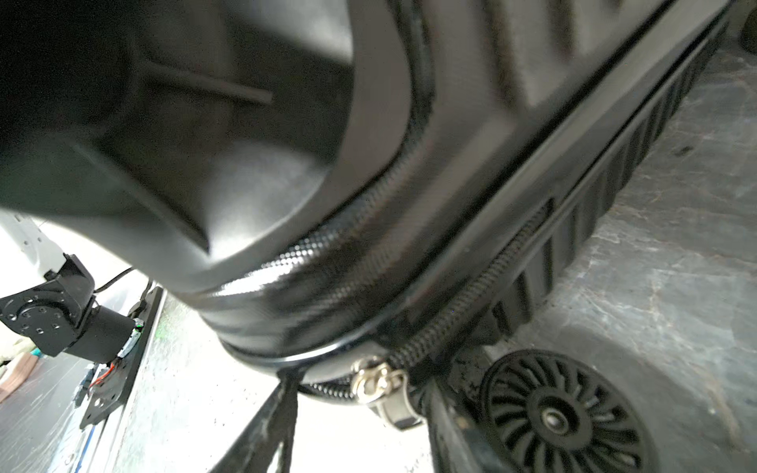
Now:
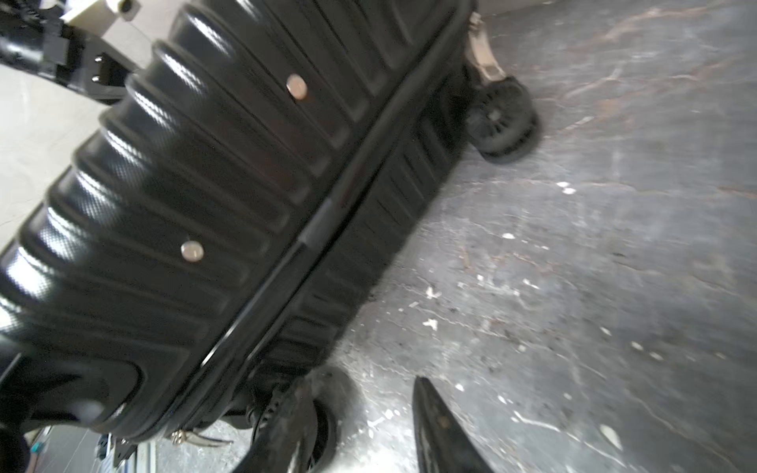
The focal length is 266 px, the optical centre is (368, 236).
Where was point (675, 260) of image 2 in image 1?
out of view
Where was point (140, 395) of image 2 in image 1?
moved
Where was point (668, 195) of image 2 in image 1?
out of view
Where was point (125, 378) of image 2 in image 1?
moved
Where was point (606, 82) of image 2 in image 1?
out of view
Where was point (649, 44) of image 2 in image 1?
out of view
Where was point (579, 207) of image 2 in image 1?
out of view
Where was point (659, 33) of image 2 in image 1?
out of view
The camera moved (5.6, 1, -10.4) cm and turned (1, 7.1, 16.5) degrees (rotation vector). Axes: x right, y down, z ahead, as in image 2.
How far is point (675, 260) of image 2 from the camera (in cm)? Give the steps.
Match in image 1: out of view, so can't triangulate
Estimated depth ≈ 15.2 cm
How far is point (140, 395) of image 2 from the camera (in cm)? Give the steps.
Match in image 1: it moved, so can't triangulate
Estimated depth ≈ 15.9 cm
